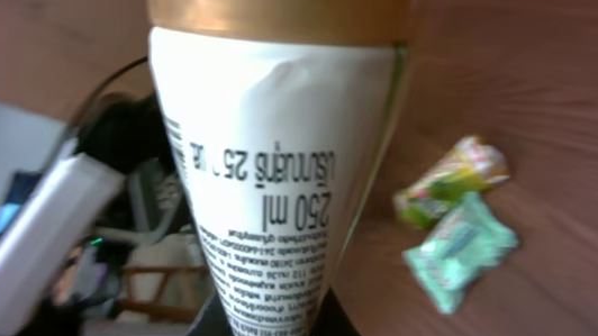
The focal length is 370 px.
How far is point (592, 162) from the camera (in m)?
0.375
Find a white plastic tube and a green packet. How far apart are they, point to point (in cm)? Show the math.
White plastic tube: pixel (277, 107), depth ≈ 4.8 cm
Green packet: pixel (469, 243), depth ≈ 41.9 cm
Difference across the image ≈ 25.6 cm
Depth difference = 41.9 - 4.8 = 37.1 cm
Total distance = sqrt(difference across the image^2 + depth difference^2) = sqrt(25.6^2 + 37.1^2) = 45.1 cm
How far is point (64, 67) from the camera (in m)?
0.762
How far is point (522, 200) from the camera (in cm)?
41.7
